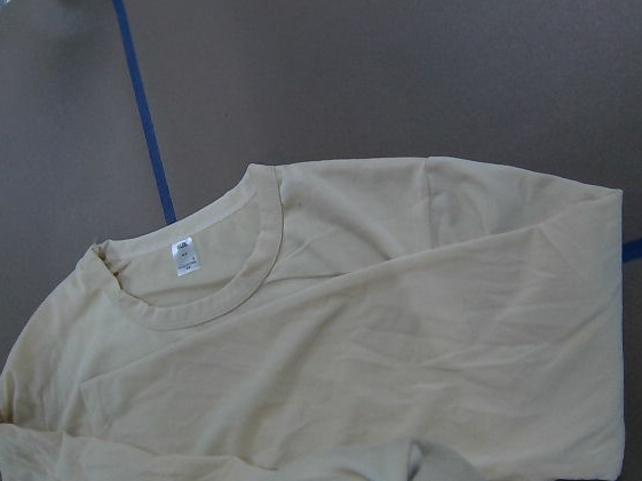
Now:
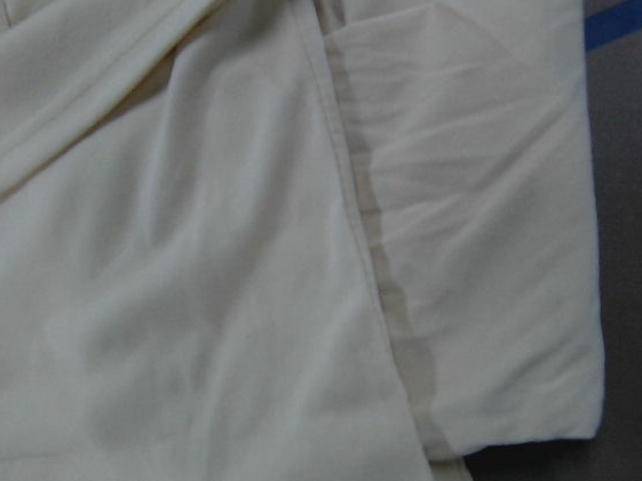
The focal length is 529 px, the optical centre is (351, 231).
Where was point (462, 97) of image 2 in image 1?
[551, 291]
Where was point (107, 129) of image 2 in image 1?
[342, 280]
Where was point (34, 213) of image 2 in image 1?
[298, 323]
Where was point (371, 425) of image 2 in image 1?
[494, 462]
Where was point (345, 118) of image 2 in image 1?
[484, 295]
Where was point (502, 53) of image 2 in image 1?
[574, 269]
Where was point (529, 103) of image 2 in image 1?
[588, 299]
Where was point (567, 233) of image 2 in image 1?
[607, 372]
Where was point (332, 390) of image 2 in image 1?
[472, 441]
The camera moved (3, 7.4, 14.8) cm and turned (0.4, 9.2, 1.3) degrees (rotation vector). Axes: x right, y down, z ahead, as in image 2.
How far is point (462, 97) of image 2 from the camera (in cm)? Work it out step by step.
Same point in image 1: (551, 291)
Lens distortion: small
Corrected for the turn = (551, 291) rotated by (-0.4, -9.2, -1.3) degrees = (460, 289)
Disparity in y = 289 - 97 = 192 px
Pixels from centre = 289 - 231 = 58 px
Depth = (focal length * move down - pixels from centre * move ahead) / disparity = (529 * 7.4 - 58 * 14.8) / 192 = (3914.6 - 858.4) / 192 = 3056.2 / 192 = 15.9 cm
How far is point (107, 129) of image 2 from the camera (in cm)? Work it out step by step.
Same point in image 1: (342, 280)
Lens distortion: small
Corrected for the turn = (342, 280) rotated by (-0.4, -9.2, -1.3) degrees = (257, 286)
Disparity in y = 286 - 129 = 157 px
Pixels from centre = 286 - 231 = 55 px
Depth = (focal length * move down - pixels from centre * move ahead) / disparity = (529 * 7.4 - 55 * 14.8) / 157 = (3914.6 - 814) / 157 = 3100.6 / 157 = 19.7 cm
